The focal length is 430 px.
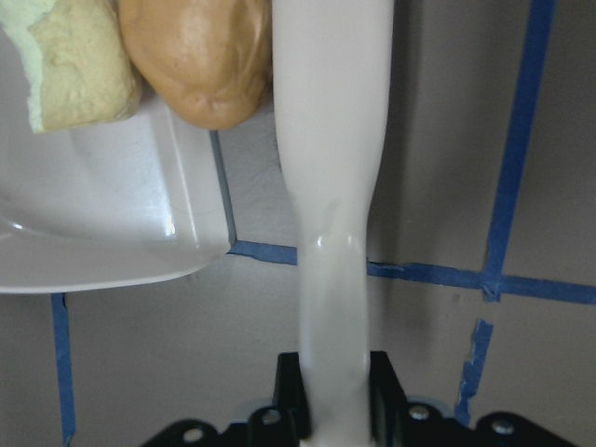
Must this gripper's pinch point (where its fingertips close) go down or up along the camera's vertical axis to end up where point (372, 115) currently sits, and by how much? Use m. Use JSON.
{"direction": "up", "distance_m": 0.093}

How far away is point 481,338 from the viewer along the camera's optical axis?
230mm

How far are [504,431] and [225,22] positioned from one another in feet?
0.530

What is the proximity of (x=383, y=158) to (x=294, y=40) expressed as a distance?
98 millimetres

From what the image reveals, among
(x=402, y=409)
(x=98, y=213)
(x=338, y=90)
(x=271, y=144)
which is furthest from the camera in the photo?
(x=98, y=213)

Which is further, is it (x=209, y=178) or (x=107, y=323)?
(x=107, y=323)

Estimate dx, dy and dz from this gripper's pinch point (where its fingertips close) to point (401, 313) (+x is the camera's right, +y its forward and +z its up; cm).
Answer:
(4.4, 7.6, 0.9)

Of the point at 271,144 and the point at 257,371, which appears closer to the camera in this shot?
the point at 271,144

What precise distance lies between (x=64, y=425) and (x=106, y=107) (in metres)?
0.230

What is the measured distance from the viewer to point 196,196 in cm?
24.3

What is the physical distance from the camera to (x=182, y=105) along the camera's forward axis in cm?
18.8

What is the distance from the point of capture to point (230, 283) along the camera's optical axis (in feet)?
0.830

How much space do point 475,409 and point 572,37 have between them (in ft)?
0.635

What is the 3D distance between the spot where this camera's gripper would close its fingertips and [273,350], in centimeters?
10.1

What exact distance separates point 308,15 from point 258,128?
101 mm

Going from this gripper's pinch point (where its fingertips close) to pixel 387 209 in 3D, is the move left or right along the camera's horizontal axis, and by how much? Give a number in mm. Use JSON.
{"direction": "right", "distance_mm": 34}

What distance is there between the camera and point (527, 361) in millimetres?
228

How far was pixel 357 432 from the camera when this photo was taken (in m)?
0.137

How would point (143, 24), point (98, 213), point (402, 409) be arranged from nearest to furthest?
point (402, 409)
point (143, 24)
point (98, 213)

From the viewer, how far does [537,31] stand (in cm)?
19.6

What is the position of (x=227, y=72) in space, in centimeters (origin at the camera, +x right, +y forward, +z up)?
(-2.9, 17.7, 6.2)

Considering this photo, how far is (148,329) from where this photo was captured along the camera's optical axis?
10.65 inches

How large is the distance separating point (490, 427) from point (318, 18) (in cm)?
12.4

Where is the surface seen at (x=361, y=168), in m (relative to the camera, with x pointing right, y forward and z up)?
(0.020, 0.141, 0.018)

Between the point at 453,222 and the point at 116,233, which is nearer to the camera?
the point at 453,222

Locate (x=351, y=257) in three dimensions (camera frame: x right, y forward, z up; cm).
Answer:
(1.7, 14.1, -1.1)

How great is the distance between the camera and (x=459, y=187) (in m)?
0.217
